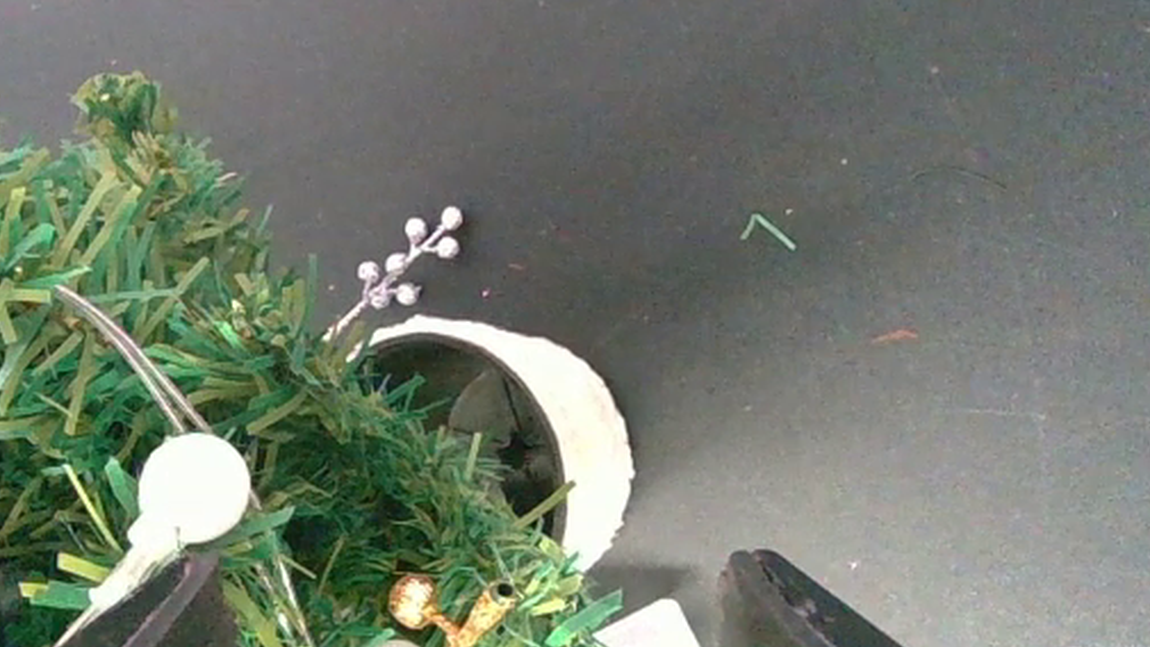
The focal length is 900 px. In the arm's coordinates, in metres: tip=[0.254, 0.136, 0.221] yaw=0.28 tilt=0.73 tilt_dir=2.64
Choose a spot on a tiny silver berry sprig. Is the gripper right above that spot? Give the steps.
Tiny silver berry sprig: at (385, 285)
Going straight down, the gripper lands at: (844, 414)
Gap right in the image: about -0.172 m
Gap up in the image: about 0.044 m
Image right, in the arm's axes = (cos(yaw), sin(yaw)) = (cos(0.28), sin(0.28)) = (0.961, 0.276)
Image up, in the arm's axes = (-sin(yaw), cos(yaw)) = (-0.276, 0.961)
Move = gap right * image right + gap up * image up = -0.172 * (0.961, 0.276) + 0.044 * (-0.276, 0.961) = (-0.177, -0.005) m
New position = tip + move = (0.254, 0.136) + (-0.177, -0.005) = (0.077, 0.131) m
Distance to move = sqrt((-0.177)^2 + (-0.005)^2) = 0.177 m
Lined up (within 0.02 m)? 0.177 >= 0.02, so no
